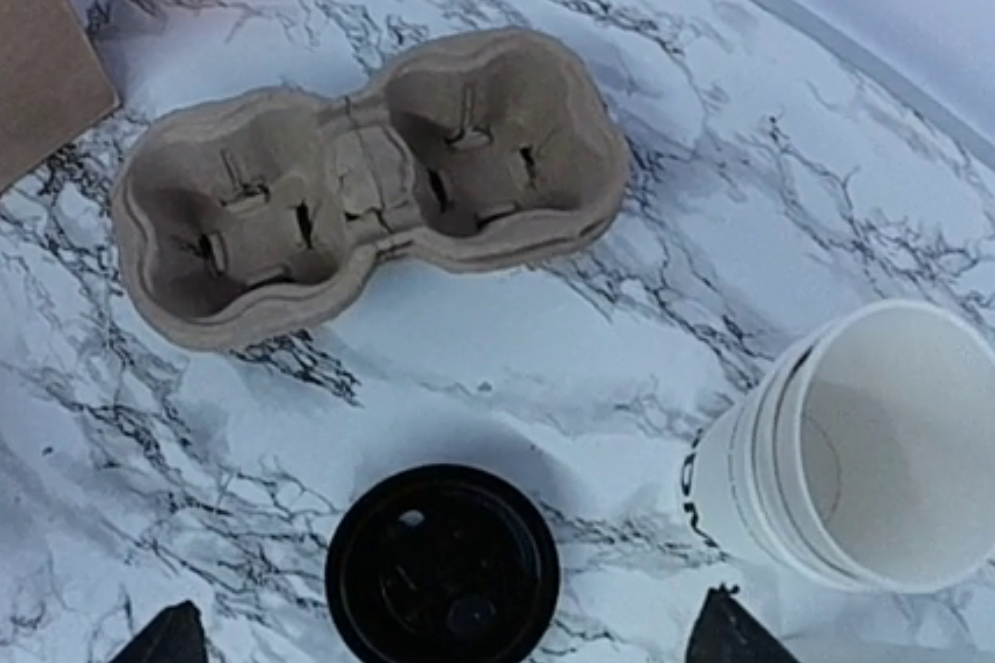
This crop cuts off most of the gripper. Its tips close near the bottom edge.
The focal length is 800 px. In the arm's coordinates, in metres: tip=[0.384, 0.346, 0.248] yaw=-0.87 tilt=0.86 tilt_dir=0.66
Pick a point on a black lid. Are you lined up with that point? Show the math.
Black lid: pixel (441, 566)
Where the gripper would land, going straight down: (418, 598)
Gap right in the picture ≈ 0.010 m
Gap up in the picture ≈ 0.013 m
Picture right, in the arm's axes = (cos(yaw), sin(yaw)) = (cos(-0.87), sin(-0.87)) = (0.645, -0.764)
Picture up, in the arm's axes = (-sin(yaw), cos(yaw)) = (0.764, 0.645)
Move = gap right · picture right + gap up · picture up = 0.010 · (0.645, -0.764) + 0.013 · (0.764, 0.645) = (0.016, 0.001) m
Goal = tip + move = (0.384, 0.346) + (0.016, 0.001) = (0.400, 0.347) m
Distance to move = √(0.016² + 0.001²) = 0.016 m
Lined up (within 0.02 m)? 0.016 < 0.02, so yes
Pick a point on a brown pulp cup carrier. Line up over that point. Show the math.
Brown pulp cup carrier: pixel (476, 158)
Where the gripper would land, going straight down: (418, 598)
Gap right in the picture ≈ 0.027 m
Gap up in the picture ≈ 0.195 m
Picture right, in the arm's axes = (cos(yaw), sin(yaw)) = (cos(-0.87), sin(-0.87)) = (0.645, -0.764)
Picture up, in the arm's axes = (-sin(yaw), cos(yaw)) = (0.764, 0.645)
Move = gap right · picture right + gap up · picture up = 0.027 · (0.645, -0.764) + 0.195 · (0.764, 0.645) = (0.166, 0.105) m
Goal = tip + move = (0.384, 0.346) + (0.166, 0.105) = (0.550, 0.451) m
Distance to move = √(0.166² + 0.105²) = 0.196 m
Lined up before the move (within 0.02 m)? 0.196 ≥ 0.02, so no
